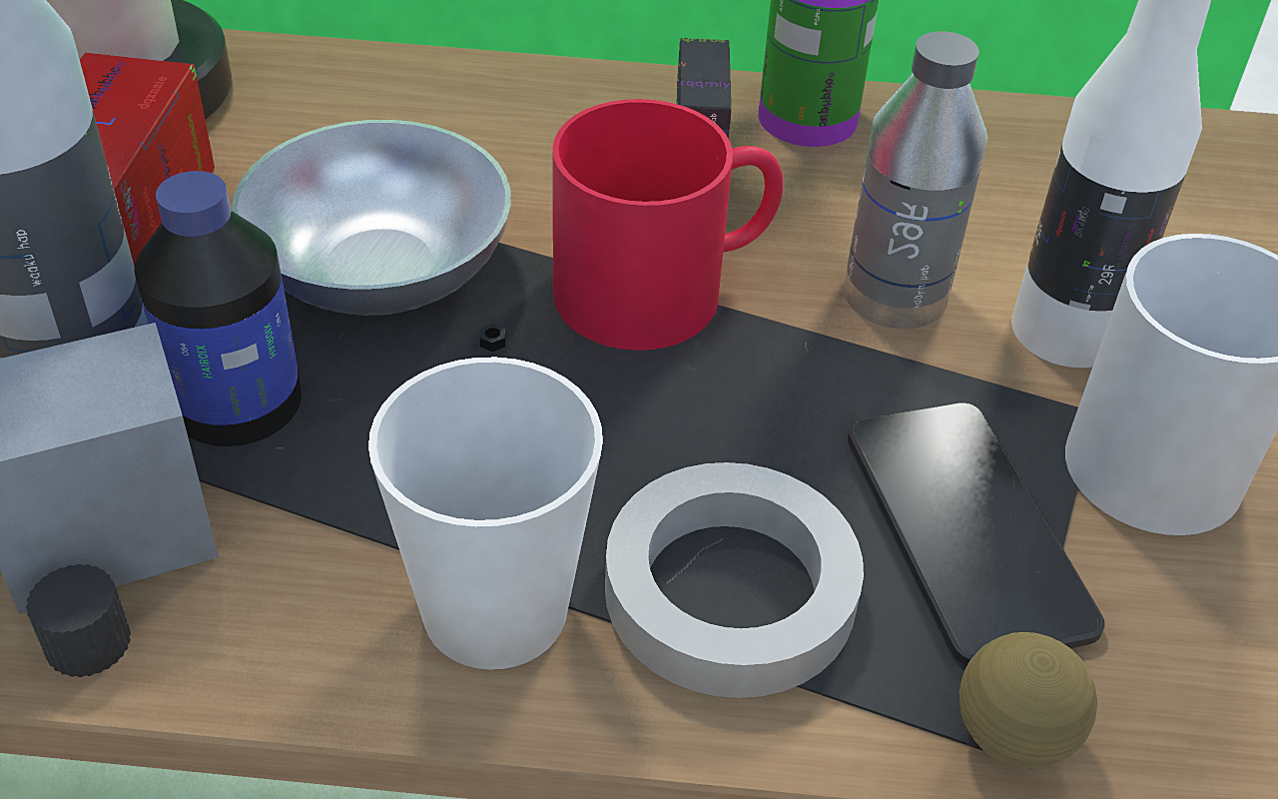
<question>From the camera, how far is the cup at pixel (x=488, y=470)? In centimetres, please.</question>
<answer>64.1</answer>
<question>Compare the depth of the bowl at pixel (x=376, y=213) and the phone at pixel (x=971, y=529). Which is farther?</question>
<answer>bowl</answer>
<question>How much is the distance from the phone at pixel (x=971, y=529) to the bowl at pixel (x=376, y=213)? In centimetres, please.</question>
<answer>37.7</answer>
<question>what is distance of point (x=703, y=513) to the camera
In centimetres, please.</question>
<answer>68.4</answer>
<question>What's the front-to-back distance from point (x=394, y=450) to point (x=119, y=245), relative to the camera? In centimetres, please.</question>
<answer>9.1</answer>
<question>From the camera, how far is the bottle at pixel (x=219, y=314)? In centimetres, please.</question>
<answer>65.9</answer>
